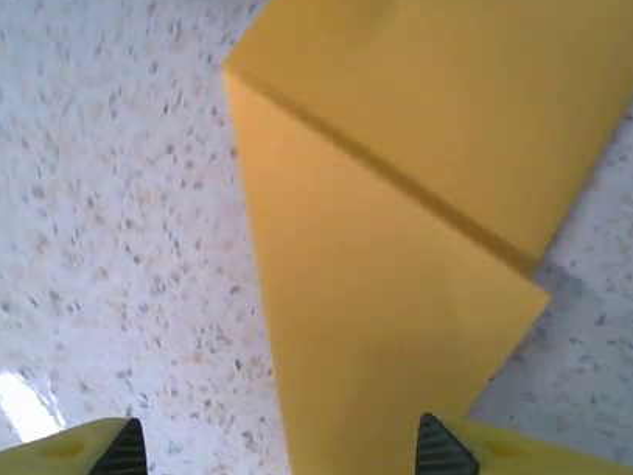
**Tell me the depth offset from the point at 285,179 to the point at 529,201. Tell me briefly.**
2.6 cm farther.

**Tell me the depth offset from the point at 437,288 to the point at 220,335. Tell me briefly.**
3.3 cm farther.

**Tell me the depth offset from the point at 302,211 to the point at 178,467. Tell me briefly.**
3.1 cm farther.

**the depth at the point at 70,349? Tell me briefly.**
Approximately 18.7 cm.

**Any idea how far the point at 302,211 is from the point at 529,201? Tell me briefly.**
6.5 cm or so.

